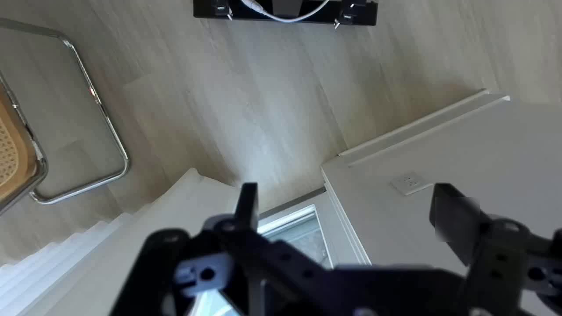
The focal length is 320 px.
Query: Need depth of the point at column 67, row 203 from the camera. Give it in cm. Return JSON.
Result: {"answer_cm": 122.8}
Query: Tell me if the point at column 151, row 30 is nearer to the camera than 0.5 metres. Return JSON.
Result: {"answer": false}
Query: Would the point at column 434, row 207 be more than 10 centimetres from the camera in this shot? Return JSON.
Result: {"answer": true}
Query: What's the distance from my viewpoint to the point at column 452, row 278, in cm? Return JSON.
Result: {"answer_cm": 9.2}
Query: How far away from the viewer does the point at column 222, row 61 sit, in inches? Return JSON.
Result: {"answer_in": 43.9}
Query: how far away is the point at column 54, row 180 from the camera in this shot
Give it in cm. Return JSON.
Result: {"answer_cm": 120.9}
